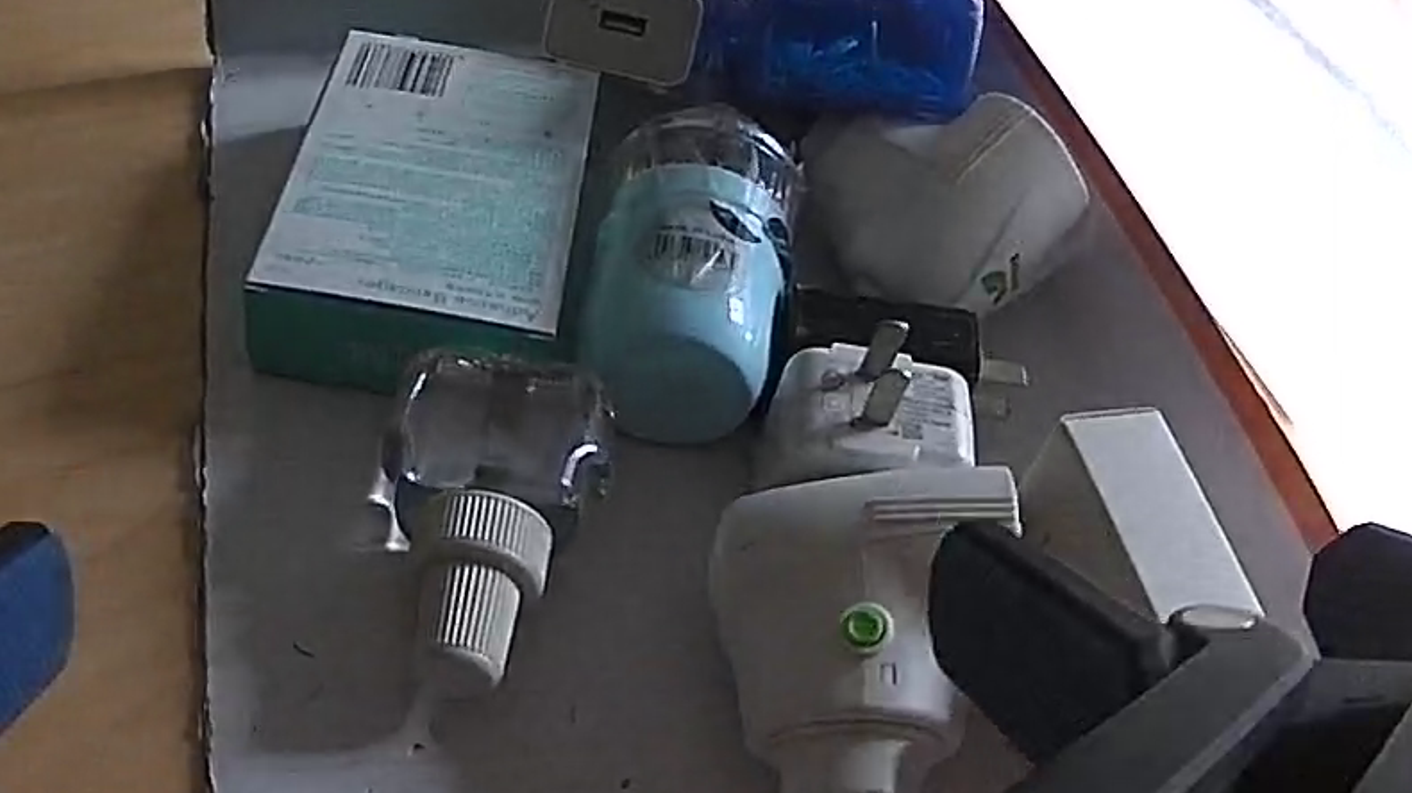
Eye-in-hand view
- Which half of the frame is the worse place to drop a tool that must not touch the white box @ <1139, 506>, left or right?
- right
- With zero at the image's left edge, would a horizontal ruler reading at the white cap @ <476, 583> exceed one at the light-blue bottle @ <692, 286>?
- no
- If I tell someone standing where the camera is to look left of the white cap @ <476, 583> to find the green light, is that correct advice?
- no
- With sorted(objs, key=lambda o: o.x), would the white box @ <1139, 506> appear after or before a detection at the image's centre column?
- after
- If this picture were projected onto a translucent screen, which side would the shallow cardboard tray @ <335, 726> be on for someone watching from behind it: left or right?
- right
